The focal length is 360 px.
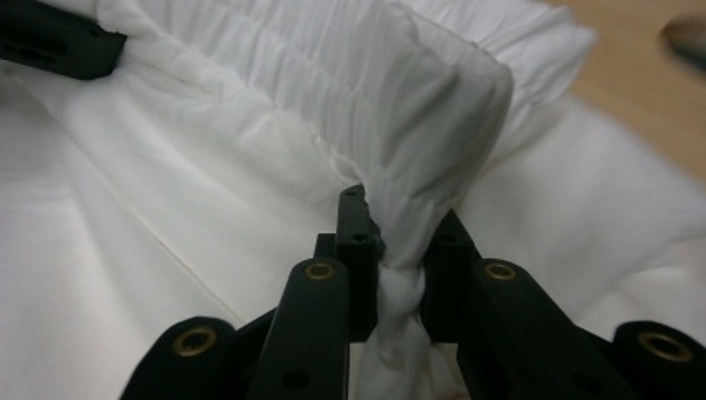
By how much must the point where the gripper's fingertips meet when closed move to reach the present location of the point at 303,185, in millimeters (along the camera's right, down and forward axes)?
(-25, -11, 12)

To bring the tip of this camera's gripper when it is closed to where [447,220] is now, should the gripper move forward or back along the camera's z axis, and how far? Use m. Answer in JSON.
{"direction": "back", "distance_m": 0.028}

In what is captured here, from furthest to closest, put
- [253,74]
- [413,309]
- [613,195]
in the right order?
[253,74] → [613,195] → [413,309]

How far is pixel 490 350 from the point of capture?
63 millimetres

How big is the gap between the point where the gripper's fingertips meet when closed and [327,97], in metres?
0.05

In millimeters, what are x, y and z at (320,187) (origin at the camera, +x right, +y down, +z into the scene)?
(-11, -4, 122)

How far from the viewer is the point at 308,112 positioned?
13.7 cm

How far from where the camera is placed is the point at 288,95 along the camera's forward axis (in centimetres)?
14.3

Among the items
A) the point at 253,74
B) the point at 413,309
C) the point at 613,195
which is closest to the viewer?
the point at 413,309

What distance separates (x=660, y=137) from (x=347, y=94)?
134mm

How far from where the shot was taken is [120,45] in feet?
0.53

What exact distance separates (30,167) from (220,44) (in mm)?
90

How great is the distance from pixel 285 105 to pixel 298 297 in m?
0.10

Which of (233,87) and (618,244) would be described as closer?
(618,244)

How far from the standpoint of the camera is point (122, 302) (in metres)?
0.10

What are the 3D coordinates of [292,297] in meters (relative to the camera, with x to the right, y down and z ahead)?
(-0.010, 0.017, 0.063)

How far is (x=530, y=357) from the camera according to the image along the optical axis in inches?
1.95

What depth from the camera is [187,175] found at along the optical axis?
0.441ft

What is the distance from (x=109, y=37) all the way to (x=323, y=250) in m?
0.15

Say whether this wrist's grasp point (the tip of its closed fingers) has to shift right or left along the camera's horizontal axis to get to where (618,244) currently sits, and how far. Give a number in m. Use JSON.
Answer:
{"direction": "right", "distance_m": 0.066}

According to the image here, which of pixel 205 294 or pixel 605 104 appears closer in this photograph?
pixel 205 294

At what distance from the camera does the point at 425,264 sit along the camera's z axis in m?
0.08

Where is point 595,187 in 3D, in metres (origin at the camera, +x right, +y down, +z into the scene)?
(0.077, -0.004, 0.114)

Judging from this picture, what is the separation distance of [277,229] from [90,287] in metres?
0.06

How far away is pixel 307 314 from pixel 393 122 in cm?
4.3

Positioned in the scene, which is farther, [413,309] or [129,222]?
[129,222]

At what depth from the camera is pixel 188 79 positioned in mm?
156
